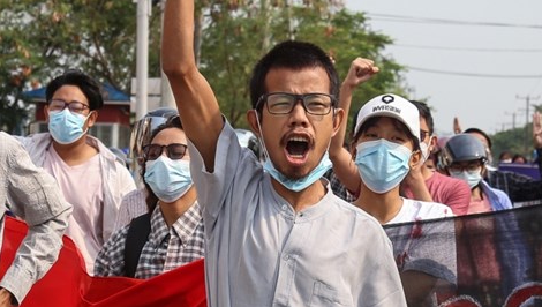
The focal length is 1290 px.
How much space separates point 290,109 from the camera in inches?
143

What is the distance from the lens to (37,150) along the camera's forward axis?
7.38 m

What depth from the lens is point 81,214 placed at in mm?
6967

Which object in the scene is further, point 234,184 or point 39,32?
point 39,32

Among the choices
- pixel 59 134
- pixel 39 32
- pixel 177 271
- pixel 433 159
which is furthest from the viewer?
pixel 39 32

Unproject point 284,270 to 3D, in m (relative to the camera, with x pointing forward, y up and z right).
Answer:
(3.52, -0.32, 0.04)

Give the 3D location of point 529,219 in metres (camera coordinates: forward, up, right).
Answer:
(5.46, -0.28, 1.09)

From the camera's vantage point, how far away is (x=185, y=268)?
17.0ft

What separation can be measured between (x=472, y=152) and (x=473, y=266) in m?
3.31

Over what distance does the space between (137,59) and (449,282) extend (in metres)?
17.3

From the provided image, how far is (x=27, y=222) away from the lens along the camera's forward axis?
4544 millimetres

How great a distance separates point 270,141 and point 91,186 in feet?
11.7

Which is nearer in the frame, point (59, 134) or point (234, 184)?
point (234, 184)

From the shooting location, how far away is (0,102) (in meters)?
34.6

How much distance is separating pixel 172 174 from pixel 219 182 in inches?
88.6

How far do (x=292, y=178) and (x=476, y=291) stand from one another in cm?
198

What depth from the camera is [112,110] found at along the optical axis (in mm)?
33962

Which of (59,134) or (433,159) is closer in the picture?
(59,134)

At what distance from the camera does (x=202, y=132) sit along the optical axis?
3.62 m

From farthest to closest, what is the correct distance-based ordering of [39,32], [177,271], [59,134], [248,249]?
1. [39,32]
2. [59,134]
3. [177,271]
4. [248,249]

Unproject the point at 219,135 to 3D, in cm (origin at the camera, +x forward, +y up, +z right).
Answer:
(366, 5, -15)

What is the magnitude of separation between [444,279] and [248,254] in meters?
1.98

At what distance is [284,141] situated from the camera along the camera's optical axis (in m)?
3.60
